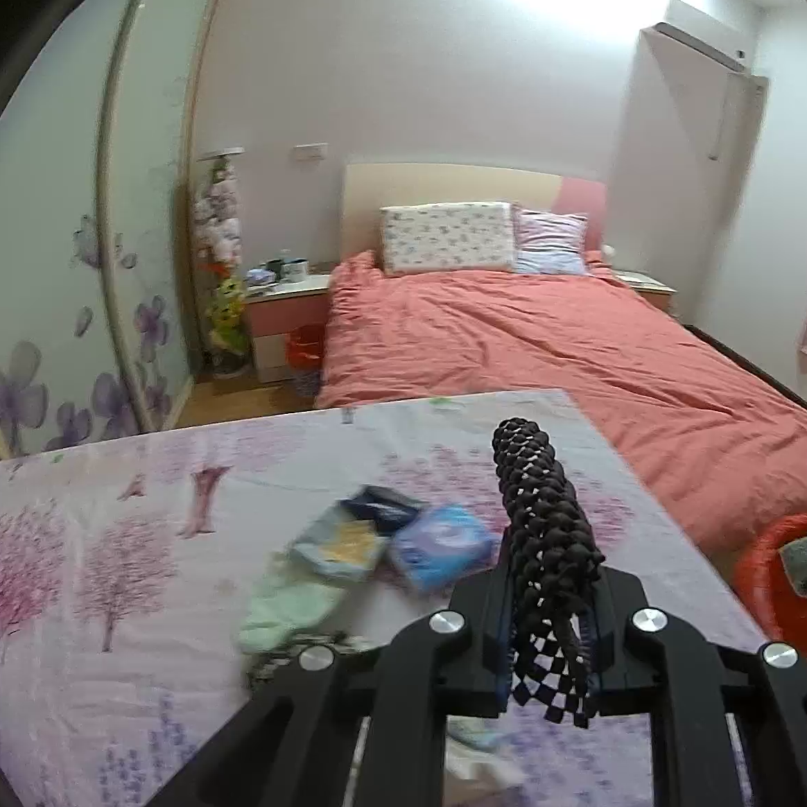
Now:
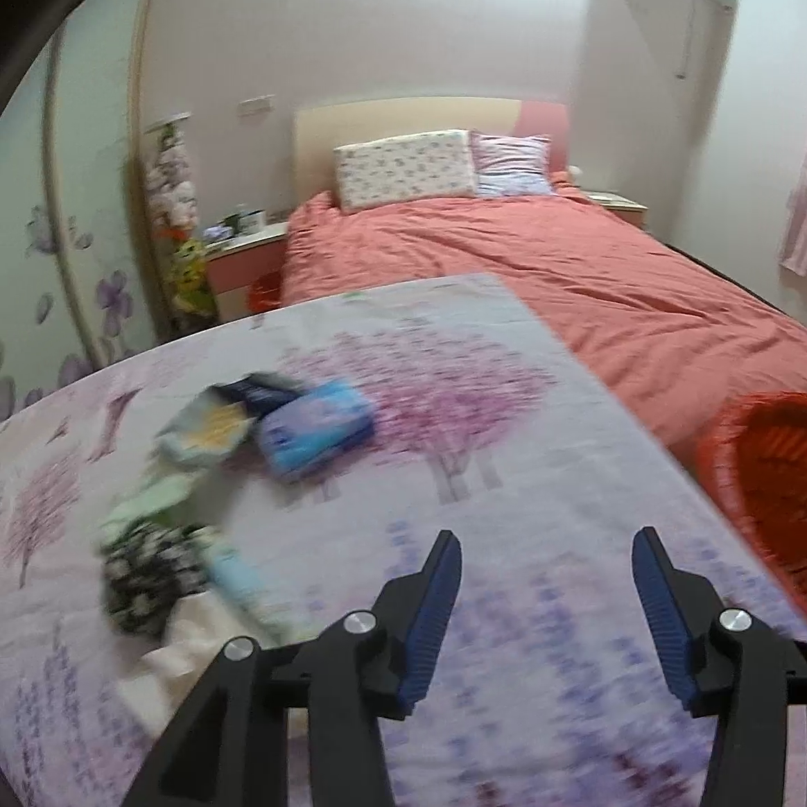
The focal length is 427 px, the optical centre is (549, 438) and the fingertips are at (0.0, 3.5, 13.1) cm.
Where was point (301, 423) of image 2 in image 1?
[432, 545]
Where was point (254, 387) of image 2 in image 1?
[378, 503]
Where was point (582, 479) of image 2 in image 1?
[661, 601]
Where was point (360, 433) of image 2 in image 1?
[482, 556]
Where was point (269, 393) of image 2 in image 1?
[394, 511]
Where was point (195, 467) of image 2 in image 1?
[339, 581]
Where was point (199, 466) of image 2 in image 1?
[343, 580]
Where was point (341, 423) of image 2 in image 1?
[468, 548]
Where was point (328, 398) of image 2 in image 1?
[451, 522]
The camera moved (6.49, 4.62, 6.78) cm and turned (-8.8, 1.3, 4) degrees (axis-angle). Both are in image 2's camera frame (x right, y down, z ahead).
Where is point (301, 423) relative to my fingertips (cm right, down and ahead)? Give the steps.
Match in image 1: (432, 545)
Lens distortion: too large to triangulate
Estimated depth: about 22.6 cm
Right of the camera: about -15.0 cm
Down from the camera: about -0.9 cm
From the fingertips = (right, down, depth) - fingertips = (-15.0, -0.9, 22.6) - (0.0, 3.5, 13.1) = (-15.0, -4.4, 9.5) cm
Between the fingers? no
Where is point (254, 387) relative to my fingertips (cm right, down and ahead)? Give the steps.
Match in image 1: (378, 503)
Lens distortion: too large to triangulate
Estimated depth: about 23.3 cm
Right of the camera: about -19.7 cm
Down from the camera: about -3.4 cm
From the fingertips = (right, down, depth) - fingertips = (-19.7, -3.4, 23.3) - (0.0, 3.5, 13.1) = (-19.7, -6.9, 10.2) cm
Between the fingers? no
